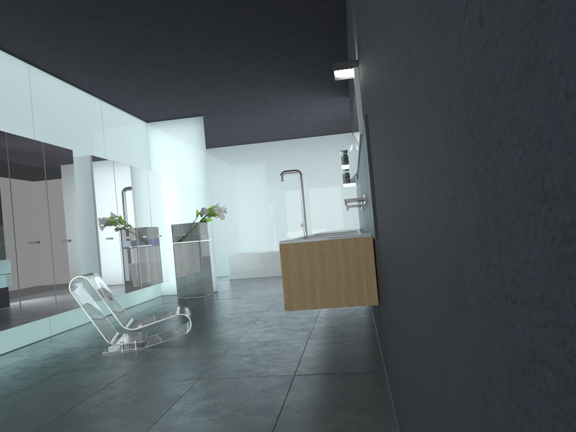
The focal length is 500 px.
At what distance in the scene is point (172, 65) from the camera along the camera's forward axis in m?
7.49

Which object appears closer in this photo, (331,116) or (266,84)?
(266,84)

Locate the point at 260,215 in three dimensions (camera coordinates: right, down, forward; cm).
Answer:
(-79, -32, 1441)

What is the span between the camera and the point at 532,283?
445mm

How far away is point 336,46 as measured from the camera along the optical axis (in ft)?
23.9

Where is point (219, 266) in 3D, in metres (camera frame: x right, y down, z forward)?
(-2.01, 1.15, 14.57)

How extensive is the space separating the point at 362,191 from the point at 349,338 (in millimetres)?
1553

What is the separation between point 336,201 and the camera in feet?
46.4

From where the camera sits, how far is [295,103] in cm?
1033

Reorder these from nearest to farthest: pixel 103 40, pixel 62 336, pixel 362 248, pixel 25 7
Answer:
pixel 362 248, pixel 25 7, pixel 103 40, pixel 62 336

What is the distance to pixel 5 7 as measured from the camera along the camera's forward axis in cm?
530

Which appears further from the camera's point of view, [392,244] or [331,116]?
[331,116]

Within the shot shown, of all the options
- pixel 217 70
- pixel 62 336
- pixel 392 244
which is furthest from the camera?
pixel 217 70

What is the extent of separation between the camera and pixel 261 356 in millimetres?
4720

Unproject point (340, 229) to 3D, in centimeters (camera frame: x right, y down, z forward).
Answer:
(147, 7, 1412)

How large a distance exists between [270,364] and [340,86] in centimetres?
640

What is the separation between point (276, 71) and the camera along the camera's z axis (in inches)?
322

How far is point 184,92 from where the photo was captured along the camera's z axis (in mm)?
8897

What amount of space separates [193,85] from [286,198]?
621 cm

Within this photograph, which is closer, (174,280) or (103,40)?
(103,40)

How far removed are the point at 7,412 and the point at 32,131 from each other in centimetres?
436

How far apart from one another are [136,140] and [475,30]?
1035 cm

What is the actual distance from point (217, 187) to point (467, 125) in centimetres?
1417
